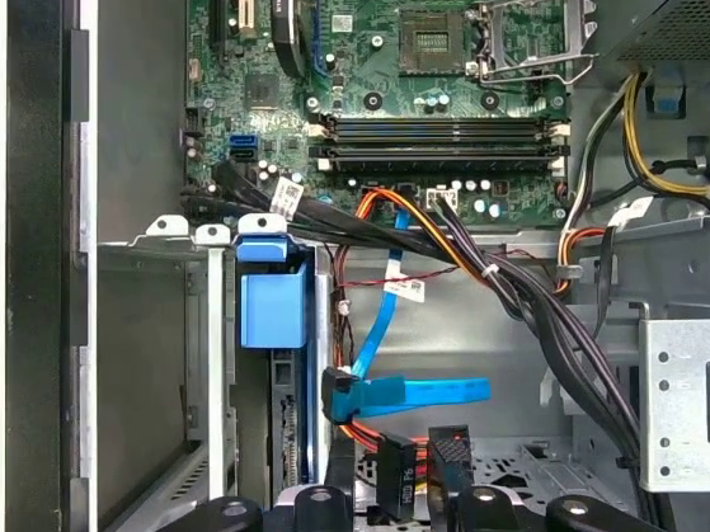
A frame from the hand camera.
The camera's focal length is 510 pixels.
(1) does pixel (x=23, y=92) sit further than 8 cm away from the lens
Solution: yes
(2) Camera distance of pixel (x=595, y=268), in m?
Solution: approximately 0.280 m
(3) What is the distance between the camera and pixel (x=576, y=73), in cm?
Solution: approximately 30.3 cm
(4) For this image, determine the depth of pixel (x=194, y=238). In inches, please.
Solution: approximately 7.2 in
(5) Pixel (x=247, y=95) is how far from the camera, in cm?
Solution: approximately 32.3 cm
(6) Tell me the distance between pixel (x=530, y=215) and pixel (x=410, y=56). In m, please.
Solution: approximately 0.127 m
